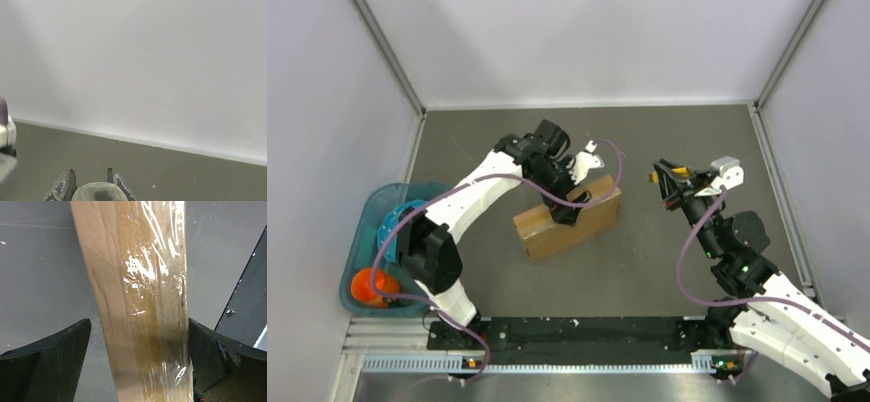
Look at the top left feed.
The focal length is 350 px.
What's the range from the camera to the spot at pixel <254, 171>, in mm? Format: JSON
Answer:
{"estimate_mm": 665}
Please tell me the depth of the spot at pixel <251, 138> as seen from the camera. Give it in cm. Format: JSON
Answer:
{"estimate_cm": 70.5}
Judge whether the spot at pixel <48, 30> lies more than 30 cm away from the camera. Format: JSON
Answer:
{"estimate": true}
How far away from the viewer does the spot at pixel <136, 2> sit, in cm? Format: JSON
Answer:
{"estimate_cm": 67.3}
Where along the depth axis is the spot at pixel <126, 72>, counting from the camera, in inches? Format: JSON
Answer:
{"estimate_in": 29.5}
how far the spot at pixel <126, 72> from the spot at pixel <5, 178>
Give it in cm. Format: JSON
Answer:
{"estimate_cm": 52.0}
